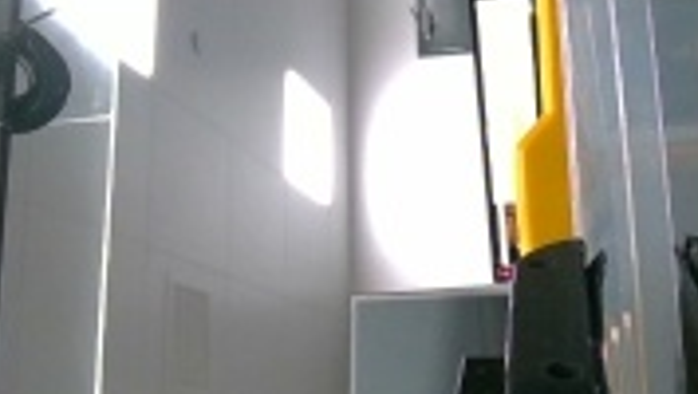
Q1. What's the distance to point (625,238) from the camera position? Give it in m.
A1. 0.09m

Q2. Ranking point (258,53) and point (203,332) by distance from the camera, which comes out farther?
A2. point (258,53)

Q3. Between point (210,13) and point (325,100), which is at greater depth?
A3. point (325,100)

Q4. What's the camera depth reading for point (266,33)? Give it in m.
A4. 3.80m

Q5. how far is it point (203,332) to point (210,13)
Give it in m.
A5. 1.20m

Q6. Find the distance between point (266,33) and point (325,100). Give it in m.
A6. 0.49m

